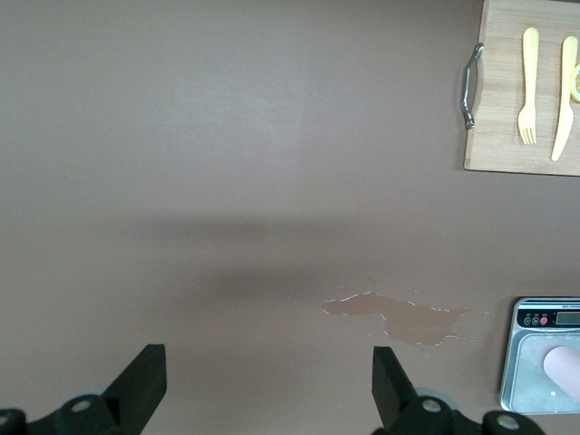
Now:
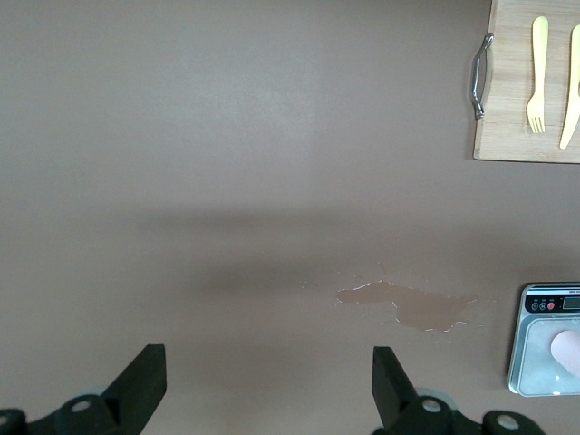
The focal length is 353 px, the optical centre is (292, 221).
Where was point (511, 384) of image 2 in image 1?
[503, 401]
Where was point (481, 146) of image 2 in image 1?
[472, 156]
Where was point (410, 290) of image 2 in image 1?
[399, 302]
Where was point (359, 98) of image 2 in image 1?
[347, 106]
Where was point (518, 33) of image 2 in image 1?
[509, 44]
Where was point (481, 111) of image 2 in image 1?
[472, 120]
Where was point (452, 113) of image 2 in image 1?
[442, 123]
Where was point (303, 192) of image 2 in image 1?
[289, 200]
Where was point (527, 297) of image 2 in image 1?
[520, 311]
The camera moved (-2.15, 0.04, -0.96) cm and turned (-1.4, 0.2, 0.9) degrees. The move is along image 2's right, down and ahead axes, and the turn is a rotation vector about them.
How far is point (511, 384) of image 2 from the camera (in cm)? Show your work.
Same point in image 1: (503, 401)
Lens distortion: small
With the camera's turn undone = (503, 401) rotated by (1.4, -0.2, -0.9) degrees = (502, 387)
Shift in x = 502 - 511 = -9 px, too small to triangulate
Estimated depth ~ 60.5 cm
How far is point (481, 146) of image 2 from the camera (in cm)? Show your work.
Same point in image 1: (472, 156)
Lens distortion: small
With the camera's turn undone = (472, 156) rotated by (1.4, -0.2, -0.9) degrees = (470, 144)
Shift in x = 470 - 481 = -11 px
Pixels from centre = 470 - 292 = 178 px
Depth = (focal length * move right - pixels from centre * move ahead) / shift = (353 * (-2.15) - 178 * (-0.96)) / (-11) = (-758.95 - (-170.88)) / (-11) = -588.07 / (-11) = 53.5 cm
